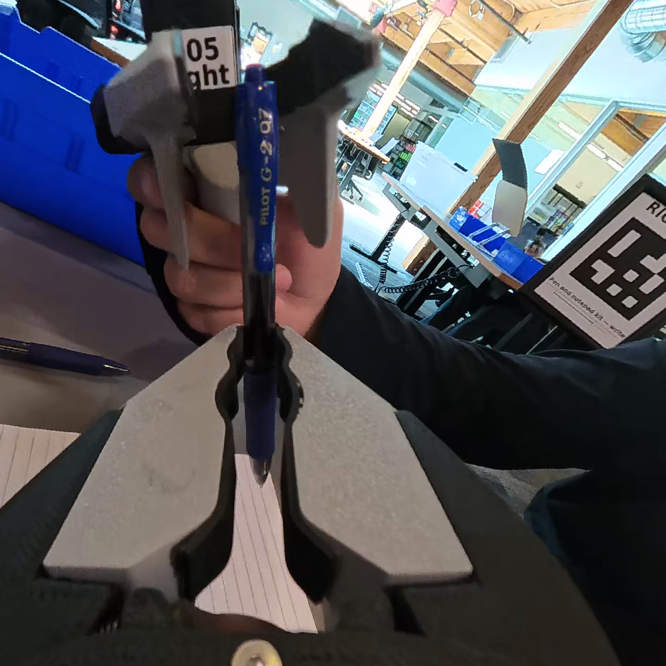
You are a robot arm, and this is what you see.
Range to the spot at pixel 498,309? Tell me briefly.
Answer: Estimated at 2365 mm.
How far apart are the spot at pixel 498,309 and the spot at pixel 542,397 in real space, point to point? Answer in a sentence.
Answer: My estimate is 2131 mm.
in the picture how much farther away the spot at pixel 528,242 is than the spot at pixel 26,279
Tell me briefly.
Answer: 2459 mm.
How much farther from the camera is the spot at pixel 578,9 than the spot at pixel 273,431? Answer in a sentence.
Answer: I'd say 5291 mm.
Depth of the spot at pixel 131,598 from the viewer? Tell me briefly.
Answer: 53 mm.
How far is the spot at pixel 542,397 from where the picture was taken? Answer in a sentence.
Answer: It's 342 mm away.
